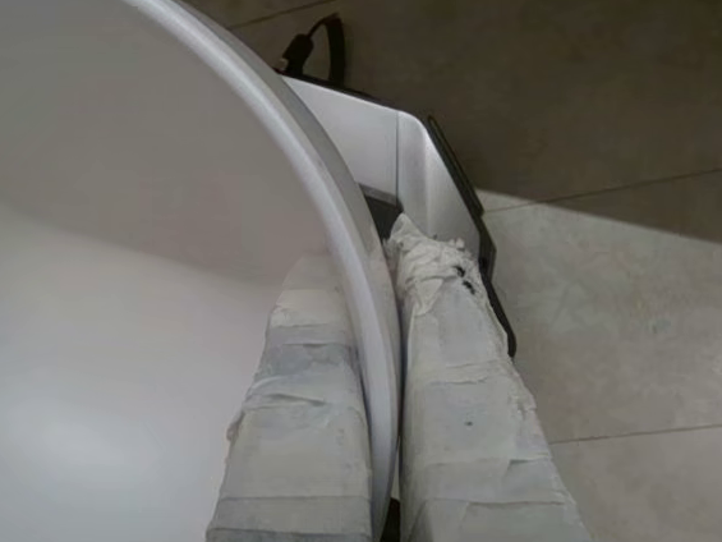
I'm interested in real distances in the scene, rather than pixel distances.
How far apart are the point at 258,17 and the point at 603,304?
645 mm

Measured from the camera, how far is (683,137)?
3.634ft

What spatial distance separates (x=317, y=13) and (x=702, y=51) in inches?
20.37

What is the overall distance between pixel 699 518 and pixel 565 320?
0.33m

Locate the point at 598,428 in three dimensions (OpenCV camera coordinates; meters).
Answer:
(0.333, 0.225, 1.180)

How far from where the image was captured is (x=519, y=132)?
1154 mm

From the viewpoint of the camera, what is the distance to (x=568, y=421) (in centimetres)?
118.8

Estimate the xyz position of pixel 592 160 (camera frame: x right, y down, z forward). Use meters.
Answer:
(0.308, -0.147, 1.137)

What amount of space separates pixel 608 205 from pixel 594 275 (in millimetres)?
97

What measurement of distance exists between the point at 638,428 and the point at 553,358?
5.89 inches

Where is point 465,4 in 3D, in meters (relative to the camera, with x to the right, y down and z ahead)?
(0.140, -0.361, 1.151)

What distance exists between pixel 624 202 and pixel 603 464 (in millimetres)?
370

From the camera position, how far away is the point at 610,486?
46.60 inches

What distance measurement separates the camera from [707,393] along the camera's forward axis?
1139 millimetres

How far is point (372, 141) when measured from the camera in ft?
3.11

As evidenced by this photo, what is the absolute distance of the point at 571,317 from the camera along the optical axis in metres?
1.17

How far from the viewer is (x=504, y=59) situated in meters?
1.15

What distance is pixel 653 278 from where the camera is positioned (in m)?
1.14
